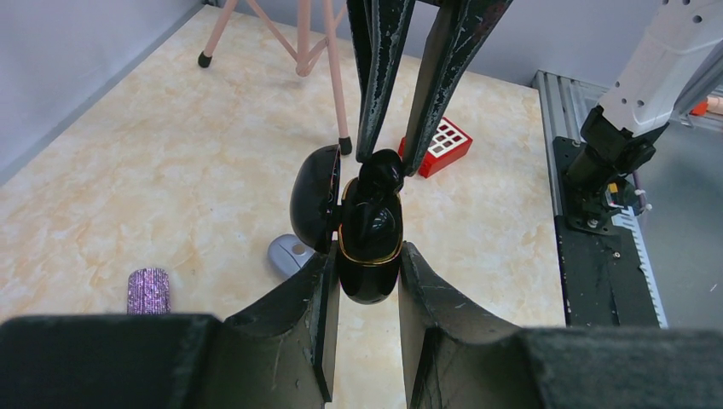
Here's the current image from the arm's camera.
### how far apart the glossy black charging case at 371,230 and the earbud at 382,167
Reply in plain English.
From the glossy black charging case at 371,230 to the earbud at 382,167 it is 2.6 cm.

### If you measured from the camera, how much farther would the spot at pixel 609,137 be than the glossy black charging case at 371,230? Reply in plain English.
Taking the glossy black charging case at 371,230 as the reference, the spot at pixel 609,137 is farther away by 35.8 cm.

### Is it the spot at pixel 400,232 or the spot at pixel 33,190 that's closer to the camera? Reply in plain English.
For the spot at pixel 400,232 versus the spot at pixel 33,190, closer to the camera is the spot at pixel 400,232.

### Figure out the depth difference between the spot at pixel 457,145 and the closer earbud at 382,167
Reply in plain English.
Taking the earbud at 382,167 as the reference, the spot at pixel 457,145 is farther away by 42.1 cm.

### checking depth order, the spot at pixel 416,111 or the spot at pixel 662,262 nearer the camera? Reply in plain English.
Weighing the spot at pixel 416,111 against the spot at pixel 662,262 for camera distance, the nearer is the spot at pixel 416,111.

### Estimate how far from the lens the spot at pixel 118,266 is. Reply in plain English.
The camera sees the spot at pixel 118,266 at a depth of 40.5 cm.

